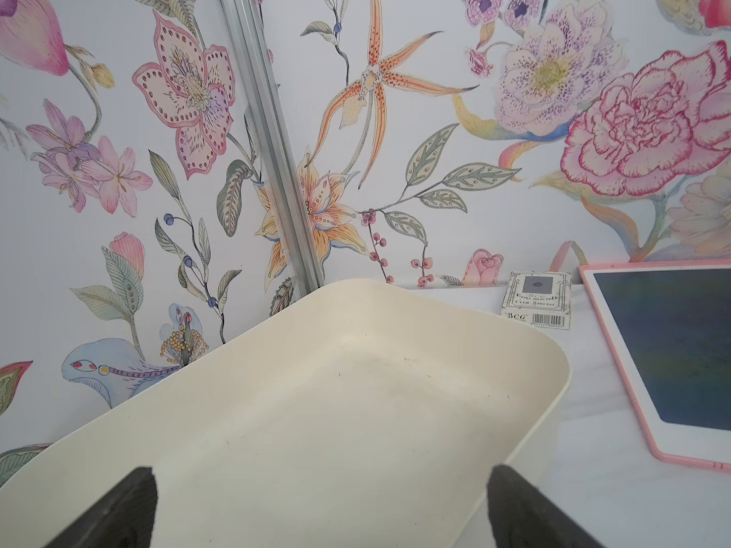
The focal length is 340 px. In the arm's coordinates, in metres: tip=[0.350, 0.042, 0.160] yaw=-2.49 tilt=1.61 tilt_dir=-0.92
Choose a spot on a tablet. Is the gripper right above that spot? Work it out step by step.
Tablet: pixel (706, 326)
Spot straight below the gripper: below the picture
Gap right in the picture ≈ 0.324 m
Gap up in the picture ≈ 0.202 m
Picture right, in the arm's axes = (cos(yaw), sin(yaw)) = (cos(-2.49), sin(-2.49)) = (-0.795, -0.606)
Picture up, in the arm's axes = (-sin(yaw), cos(yaw)) = (0.606, -0.795)
Move = gap right × picture right + gap up × picture up = 0.324 × (-0.795, -0.606) + 0.202 × (0.606, -0.795) = (-0.135, -0.357) m
Target = tip + move = (0.350, 0.042) + (-0.135, -0.357) = (0.215, -0.315) m
Distance to move = √((-0.135)² + (-0.357)²) = 0.382 m
Lined up (within 0.02 m)? 0.382 ≥ 0.02, so no
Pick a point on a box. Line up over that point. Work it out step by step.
Box: pixel (538, 293)
Spot straight below the gripper: below the picture
Gap right in the picture ≈ 0.223 m
Gap up in the picture ≈ 0.288 m
Picture right, in the arm's axes = (cos(yaw), sin(yaw)) = (cos(-2.49), sin(-2.49)) = (-0.795, -0.606)
Picture up, in the arm's axes = (-sin(yaw), cos(yaw)) = (0.606, -0.795)
Move = gap right × picture right + gap up × picture up = 0.223 × (-0.795, -0.606) + 0.288 × (0.606, -0.795) = (-0.003, -0.364) m
Target = tip + move = (0.350, 0.042) + (-0.003, -0.364) = (0.347, -0.322) m
Distance to move = √((-0.003)² + (-0.364)²) = 0.364 m
Lined up before the move (within 0.02 m)? 0.364 ≥ 0.02, so no
